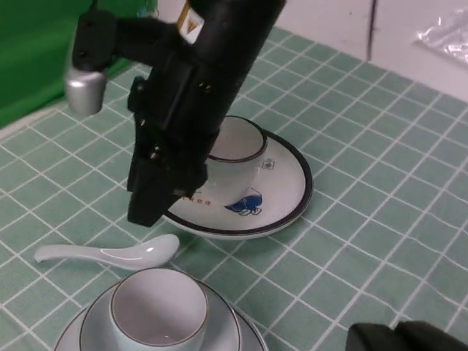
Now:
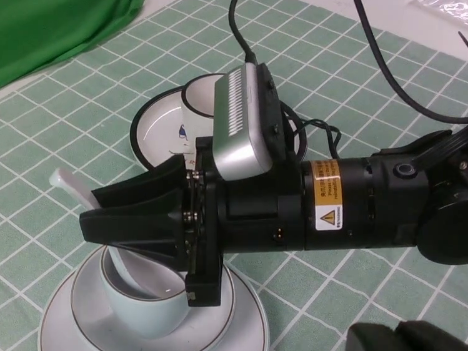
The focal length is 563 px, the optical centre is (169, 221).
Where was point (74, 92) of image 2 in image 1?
[84, 127]
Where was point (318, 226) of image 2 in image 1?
moved
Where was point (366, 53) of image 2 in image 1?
[371, 93]
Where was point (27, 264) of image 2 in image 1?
[36, 301]
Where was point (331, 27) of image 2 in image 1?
[336, 66]
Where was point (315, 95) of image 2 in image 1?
[320, 136]
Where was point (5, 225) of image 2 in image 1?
[16, 260]
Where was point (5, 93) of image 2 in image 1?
[17, 127]
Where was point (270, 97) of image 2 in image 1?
moved
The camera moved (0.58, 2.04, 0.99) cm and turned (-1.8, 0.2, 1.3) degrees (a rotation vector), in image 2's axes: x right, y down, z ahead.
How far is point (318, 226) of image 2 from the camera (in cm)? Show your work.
Same point in image 1: it moved, so can't triangulate
Depth by eye ≈ 33.3 cm
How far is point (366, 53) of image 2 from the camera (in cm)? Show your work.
Same point in image 1: (371, 93)
Lens distortion: small
Without the rotation = (371, 93) rotated by (1.8, -0.2, -1.3) degrees = (367, 70)
Parallax in y = 70 - 53 = 17 px
Pixels from centre = 70 - 221 = -151 px
Depth = (focal length × move down - pixels from centre × move ahead) / parallax = (563 × 2.04 - (-151) × 0.99) / 17 = (1148.52 - (-149.49)) / 17 = 1298.01 / 17 = 76.4 cm
